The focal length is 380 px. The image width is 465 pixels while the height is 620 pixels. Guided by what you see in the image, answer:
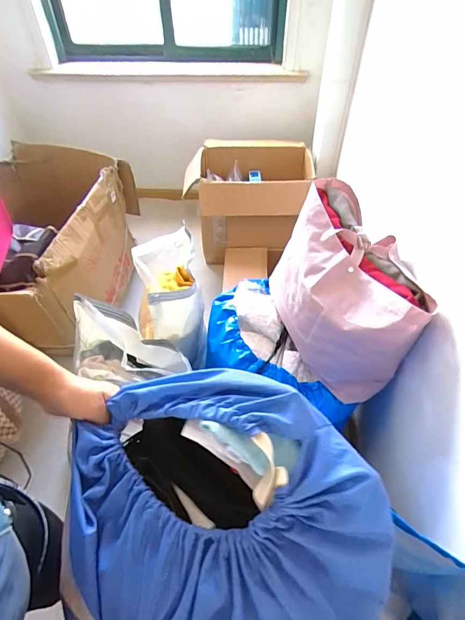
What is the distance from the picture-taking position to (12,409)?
1304 millimetres

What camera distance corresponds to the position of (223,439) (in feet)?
1.24

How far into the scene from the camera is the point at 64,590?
390mm

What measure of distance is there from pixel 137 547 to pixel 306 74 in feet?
6.33

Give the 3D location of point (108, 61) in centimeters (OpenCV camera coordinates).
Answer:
(-72.3, -144.4, 223.8)

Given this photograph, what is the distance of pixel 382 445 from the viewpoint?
40.22 inches

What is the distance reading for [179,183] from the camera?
249.2 cm

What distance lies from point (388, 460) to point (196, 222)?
6.259 ft

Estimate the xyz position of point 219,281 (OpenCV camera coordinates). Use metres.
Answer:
(-0.067, -0.151, 2.057)

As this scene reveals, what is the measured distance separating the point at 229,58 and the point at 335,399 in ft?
5.98

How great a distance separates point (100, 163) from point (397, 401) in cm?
180.7

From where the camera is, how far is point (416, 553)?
23.44 inches

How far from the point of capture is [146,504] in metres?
0.41

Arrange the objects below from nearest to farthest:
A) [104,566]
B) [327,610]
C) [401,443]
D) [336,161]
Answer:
1. [327,610]
2. [104,566]
3. [401,443]
4. [336,161]

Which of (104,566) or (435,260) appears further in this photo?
(435,260)

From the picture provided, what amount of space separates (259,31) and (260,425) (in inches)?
77.63

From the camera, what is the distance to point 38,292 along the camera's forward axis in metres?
1.32

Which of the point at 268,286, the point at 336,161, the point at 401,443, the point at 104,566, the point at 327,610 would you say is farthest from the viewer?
the point at 336,161

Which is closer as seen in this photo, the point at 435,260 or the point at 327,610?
the point at 327,610

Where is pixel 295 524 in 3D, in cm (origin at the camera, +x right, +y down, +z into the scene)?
(6.0, 20.5, 36.8)

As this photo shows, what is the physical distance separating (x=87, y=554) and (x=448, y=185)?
1.93m

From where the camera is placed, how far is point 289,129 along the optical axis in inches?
83.19

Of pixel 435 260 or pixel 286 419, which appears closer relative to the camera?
pixel 286 419
